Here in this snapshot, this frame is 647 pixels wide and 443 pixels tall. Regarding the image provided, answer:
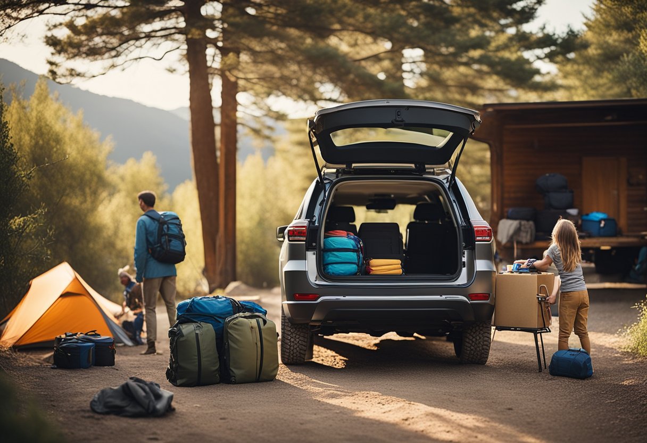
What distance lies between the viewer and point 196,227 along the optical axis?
2522 cm

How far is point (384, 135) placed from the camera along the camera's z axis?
21.8 ft

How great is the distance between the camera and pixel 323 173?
6.89 meters

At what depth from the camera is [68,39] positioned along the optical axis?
44.9ft

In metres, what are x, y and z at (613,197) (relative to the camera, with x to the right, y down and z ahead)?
(6.54, -0.53, 16.00)

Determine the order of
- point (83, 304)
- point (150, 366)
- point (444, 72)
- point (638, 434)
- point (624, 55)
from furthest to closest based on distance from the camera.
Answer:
point (444, 72) → point (624, 55) → point (83, 304) → point (150, 366) → point (638, 434)

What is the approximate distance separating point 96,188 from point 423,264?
45.8ft

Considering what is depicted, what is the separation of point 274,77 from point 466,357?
410 inches

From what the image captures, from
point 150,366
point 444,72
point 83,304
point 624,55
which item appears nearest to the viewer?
point 150,366

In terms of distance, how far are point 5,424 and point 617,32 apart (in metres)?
19.4

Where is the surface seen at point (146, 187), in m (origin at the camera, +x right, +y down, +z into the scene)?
(-8.19, -1.58, 32.75)

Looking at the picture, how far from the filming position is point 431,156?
671 cm

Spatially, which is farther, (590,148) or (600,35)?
(600,35)

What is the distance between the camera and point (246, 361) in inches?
230

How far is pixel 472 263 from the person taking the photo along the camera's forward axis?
6.10 m

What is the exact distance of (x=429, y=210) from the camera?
720cm

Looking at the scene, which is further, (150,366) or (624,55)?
(624,55)

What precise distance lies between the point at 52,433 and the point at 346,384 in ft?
10.8

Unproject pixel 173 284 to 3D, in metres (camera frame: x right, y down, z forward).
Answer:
(-1.76, 0.74, 8.32)

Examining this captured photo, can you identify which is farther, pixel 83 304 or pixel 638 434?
pixel 83 304

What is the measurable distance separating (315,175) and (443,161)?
65.7 ft

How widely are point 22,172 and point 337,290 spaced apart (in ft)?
15.9

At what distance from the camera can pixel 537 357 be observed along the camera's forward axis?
23.1 feet
